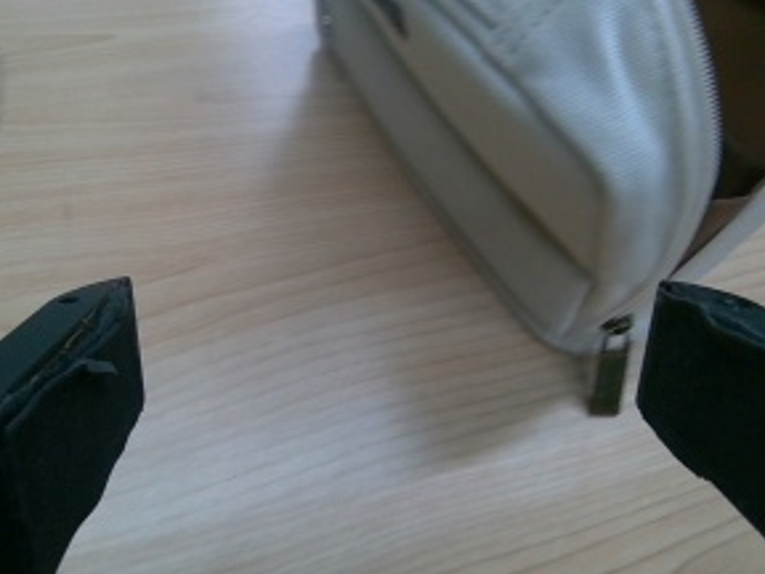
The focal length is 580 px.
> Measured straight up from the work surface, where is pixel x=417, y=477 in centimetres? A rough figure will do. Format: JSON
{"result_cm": 0}
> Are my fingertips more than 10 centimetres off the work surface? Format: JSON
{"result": false}
